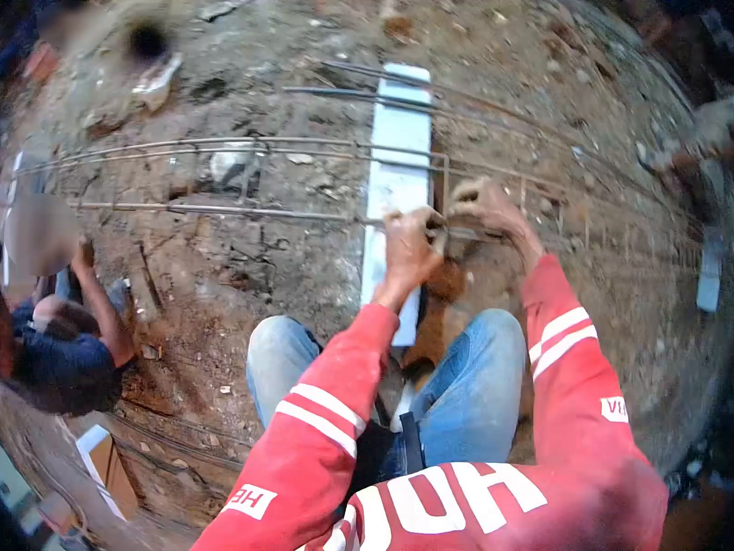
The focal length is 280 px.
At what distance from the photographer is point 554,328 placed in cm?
31.8

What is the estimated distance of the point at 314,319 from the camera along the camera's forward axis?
0.770 meters

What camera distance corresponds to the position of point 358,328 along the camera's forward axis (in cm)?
37.2

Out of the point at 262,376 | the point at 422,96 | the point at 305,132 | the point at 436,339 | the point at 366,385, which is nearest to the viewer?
the point at 366,385

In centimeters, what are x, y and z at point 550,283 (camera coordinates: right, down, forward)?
(26.2, 1.4, 34.2)

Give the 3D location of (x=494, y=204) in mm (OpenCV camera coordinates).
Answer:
(199, -110, 399)

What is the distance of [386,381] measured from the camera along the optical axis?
2.712 ft

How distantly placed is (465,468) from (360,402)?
151 millimetres

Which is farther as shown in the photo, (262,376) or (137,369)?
(137,369)

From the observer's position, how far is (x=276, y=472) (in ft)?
0.690

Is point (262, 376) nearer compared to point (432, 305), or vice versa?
point (262, 376)

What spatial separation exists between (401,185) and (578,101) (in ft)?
3.223

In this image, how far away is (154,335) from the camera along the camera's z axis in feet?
2.409

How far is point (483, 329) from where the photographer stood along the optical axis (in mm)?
500

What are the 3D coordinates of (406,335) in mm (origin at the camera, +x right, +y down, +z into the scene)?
(78, 117, 539)

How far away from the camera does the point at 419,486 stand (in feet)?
0.718

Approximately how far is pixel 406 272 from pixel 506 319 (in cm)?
24.2

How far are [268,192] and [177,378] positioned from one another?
0.693m

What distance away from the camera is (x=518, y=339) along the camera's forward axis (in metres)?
0.470

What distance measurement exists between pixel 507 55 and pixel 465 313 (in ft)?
3.131

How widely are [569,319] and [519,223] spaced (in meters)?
0.163

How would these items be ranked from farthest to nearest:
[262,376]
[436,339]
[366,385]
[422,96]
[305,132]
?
[436,339]
[305,132]
[422,96]
[262,376]
[366,385]
